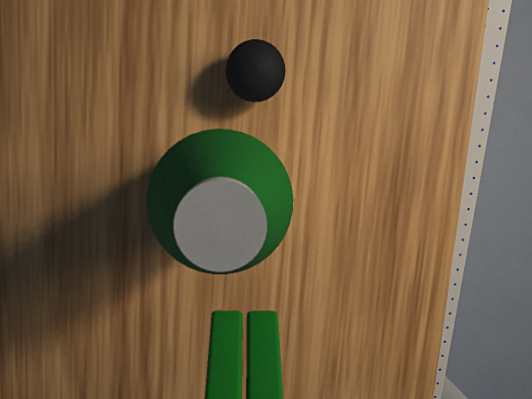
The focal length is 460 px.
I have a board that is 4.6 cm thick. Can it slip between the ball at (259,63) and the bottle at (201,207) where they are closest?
No
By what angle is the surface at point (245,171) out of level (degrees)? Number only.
63
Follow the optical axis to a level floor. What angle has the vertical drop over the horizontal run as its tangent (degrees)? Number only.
81
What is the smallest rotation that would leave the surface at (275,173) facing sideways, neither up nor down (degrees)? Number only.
27
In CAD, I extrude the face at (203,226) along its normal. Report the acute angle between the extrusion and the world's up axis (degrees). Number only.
0
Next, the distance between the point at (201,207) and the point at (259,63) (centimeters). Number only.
16.9
